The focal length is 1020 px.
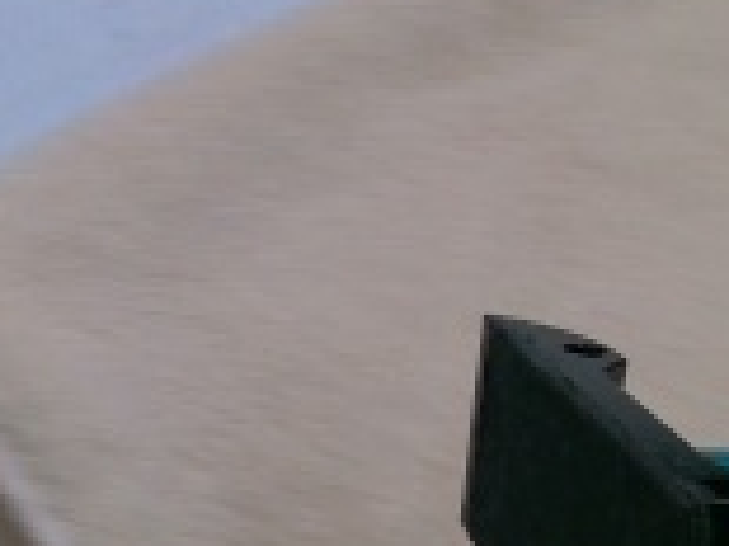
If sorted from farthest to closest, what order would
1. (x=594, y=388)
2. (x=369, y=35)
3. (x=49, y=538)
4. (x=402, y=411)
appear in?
(x=369, y=35) → (x=402, y=411) → (x=49, y=538) → (x=594, y=388)

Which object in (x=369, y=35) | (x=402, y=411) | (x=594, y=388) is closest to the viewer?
(x=594, y=388)

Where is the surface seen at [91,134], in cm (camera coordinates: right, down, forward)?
(-5.7, -2.9, 21.0)

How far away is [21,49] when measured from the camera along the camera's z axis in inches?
9.23

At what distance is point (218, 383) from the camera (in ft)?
0.609

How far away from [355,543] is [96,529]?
0.044 metres

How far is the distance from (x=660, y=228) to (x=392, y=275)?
61mm

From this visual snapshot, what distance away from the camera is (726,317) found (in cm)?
22.2

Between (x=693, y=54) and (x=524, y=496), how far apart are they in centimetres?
19.0

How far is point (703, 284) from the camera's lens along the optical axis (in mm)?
226

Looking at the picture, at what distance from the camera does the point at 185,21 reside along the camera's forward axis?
0.825ft

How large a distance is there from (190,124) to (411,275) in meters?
0.055

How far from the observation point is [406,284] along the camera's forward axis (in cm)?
20.9

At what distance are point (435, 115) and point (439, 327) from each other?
2.11 inches

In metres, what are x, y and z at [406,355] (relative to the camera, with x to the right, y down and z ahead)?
(0.007, 0.016, 0.199)

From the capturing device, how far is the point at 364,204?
0.710ft

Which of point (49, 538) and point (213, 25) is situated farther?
point (213, 25)

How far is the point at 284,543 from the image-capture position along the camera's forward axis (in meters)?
0.170

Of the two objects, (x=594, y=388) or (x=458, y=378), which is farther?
(x=458, y=378)

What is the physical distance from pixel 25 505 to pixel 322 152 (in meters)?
0.098

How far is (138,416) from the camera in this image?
0.580 ft

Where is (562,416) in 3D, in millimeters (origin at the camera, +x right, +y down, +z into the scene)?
(17, 13, 95)

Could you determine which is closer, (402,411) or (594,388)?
(594,388)
